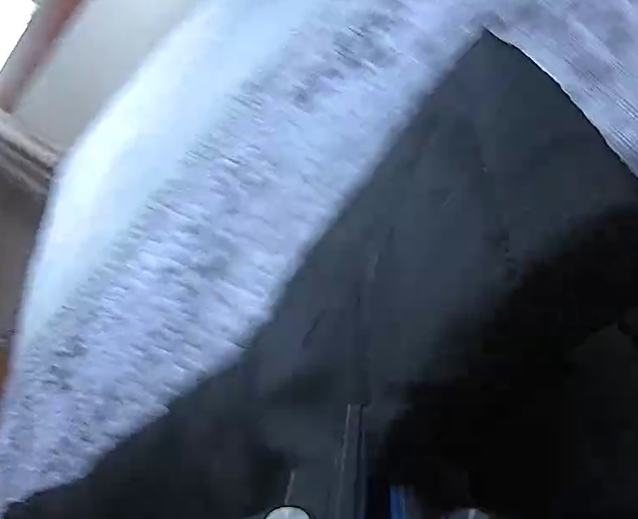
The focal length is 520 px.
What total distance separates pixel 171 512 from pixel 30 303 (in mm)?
1120

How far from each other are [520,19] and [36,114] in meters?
2.285

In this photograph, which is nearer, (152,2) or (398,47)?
(398,47)

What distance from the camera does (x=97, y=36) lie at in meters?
1.926

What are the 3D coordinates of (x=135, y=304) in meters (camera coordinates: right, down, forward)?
(-0.228, 0.052, 0.616)

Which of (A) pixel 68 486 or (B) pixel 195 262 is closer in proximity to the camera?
(A) pixel 68 486

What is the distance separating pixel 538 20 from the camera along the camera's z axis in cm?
31.0

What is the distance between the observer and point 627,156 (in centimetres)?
21.5

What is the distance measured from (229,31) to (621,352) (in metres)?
1.037

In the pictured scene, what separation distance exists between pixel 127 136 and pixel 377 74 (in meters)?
0.934

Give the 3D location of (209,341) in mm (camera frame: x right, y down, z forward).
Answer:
(-92, 67, 427)

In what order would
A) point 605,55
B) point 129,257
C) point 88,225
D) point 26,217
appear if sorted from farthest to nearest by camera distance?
1. point 26,217
2. point 88,225
3. point 129,257
4. point 605,55

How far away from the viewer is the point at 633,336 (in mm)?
163

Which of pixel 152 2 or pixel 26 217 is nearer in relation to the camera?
pixel 152 2

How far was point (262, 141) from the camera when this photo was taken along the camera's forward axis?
1.872 ft

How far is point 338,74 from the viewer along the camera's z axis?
1.675ft

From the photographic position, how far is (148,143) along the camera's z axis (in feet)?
3.361

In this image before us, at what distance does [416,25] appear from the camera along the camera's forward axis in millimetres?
438

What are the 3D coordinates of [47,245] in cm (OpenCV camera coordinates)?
(-77.5, -5.2, 134.4)

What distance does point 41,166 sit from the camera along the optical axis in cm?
203.6

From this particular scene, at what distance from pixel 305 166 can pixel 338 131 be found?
4.2 cm

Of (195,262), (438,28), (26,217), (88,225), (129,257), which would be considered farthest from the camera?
(26,217)

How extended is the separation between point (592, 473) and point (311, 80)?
0.501m
